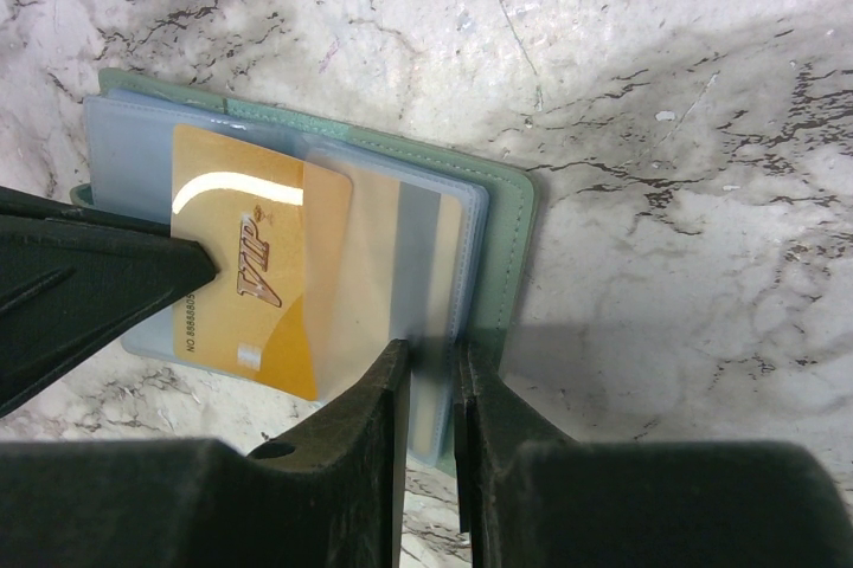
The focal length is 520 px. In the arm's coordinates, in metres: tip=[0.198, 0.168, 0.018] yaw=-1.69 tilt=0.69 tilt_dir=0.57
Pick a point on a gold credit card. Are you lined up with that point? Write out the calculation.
Gold credit card: at (261, 206)
Spot straight below the gripper: (436, 349)
Offset right in the picture ≈ -0.054 m
Offset up in the picture ≈ 0.039 m
Picture right, in the arm's axes = (cos(yaw), sin(yaw)) = (cos(-1.69), sin(-1.69)) = (-0.119, -0.993)
Picture up, in the arm's axes = (-sin(yaw), cos(yaw)) = (0.993, -0.119)
Move = offset right · picture right + offset up · picture up = -0.054 · (-0.119, -0.993) + 0.039 · (0.993, -0.119) = (0.045, 0.049) m
Target = tip + move = (0.198, 0.168) + (0.045, 0.049) = (0.243, 0.217) m
Distance to move = √(0.045² + 0.049²) = 0.067 m
Lined up (within 0.02 m)? 0.067 ≥ 0.02, so no
